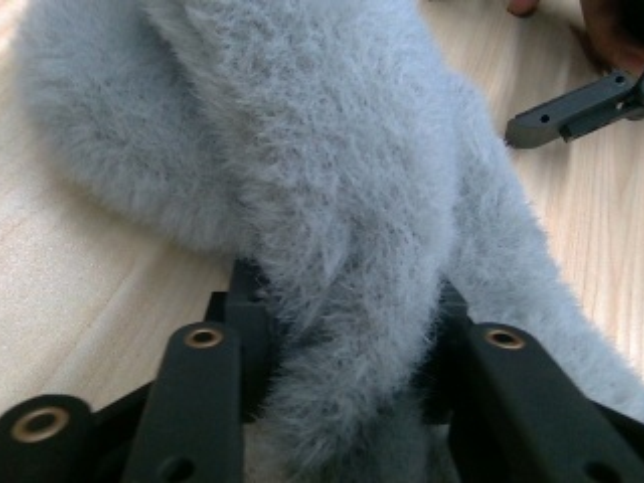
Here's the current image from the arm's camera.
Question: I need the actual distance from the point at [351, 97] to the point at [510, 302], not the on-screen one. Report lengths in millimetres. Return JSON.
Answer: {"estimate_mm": 57}

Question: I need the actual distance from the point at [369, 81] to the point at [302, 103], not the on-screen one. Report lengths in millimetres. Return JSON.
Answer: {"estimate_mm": 13}

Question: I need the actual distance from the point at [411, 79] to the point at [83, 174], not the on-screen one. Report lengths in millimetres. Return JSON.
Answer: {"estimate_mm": 70}

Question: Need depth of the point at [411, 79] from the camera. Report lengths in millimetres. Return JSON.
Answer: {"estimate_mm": 83}

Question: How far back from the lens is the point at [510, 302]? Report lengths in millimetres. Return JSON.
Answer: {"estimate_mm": 99}

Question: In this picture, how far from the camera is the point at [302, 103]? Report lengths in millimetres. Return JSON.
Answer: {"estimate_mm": 78}

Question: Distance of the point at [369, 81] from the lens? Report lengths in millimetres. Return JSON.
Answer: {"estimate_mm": 80}

